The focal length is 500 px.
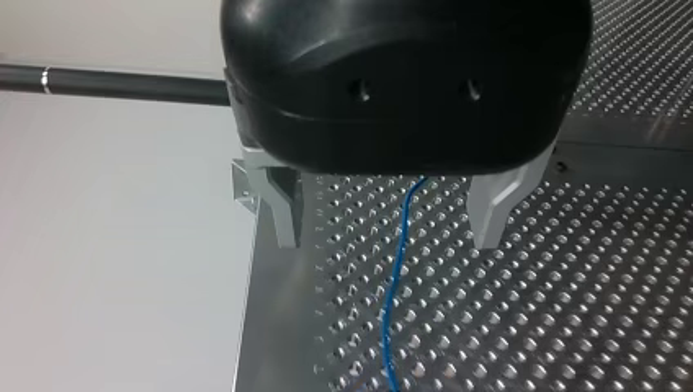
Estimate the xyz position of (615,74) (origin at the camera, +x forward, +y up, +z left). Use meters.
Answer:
(0.653, 0.180, -0.345)

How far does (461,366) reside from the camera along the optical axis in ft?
1.06

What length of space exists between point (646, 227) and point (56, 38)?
69.4 centimetres

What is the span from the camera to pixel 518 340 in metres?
0.34

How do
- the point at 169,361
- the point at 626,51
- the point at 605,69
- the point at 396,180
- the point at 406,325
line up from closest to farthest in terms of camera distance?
the point at 169,361
the point at 406,325
the point at 396,180
the point at 605,69
the point at 626,51

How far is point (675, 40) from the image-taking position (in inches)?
29.87

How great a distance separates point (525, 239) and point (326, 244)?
0.547ft

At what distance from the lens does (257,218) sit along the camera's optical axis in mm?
401

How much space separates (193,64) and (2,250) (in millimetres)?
328

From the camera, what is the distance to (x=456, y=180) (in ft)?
1.51

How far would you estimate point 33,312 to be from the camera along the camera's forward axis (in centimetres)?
33.1

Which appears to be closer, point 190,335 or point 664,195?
point 190,335

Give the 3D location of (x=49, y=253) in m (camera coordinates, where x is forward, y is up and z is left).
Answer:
(0.370, -0.032, 0.224)

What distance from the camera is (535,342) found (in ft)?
1.12

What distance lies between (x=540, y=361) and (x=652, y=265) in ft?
0.51

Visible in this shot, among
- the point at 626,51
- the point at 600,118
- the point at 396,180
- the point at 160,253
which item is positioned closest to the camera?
the point at 160,253

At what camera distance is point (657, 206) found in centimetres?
46.4

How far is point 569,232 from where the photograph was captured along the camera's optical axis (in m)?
0.43

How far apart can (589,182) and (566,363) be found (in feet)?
0.70

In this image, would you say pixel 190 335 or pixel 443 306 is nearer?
pixel 190 335

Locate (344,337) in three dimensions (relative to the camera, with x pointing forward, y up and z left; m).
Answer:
(0.329, -0.083, 0.005)

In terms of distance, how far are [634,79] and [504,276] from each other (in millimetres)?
425

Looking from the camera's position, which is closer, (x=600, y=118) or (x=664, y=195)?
(x=664, y=195)
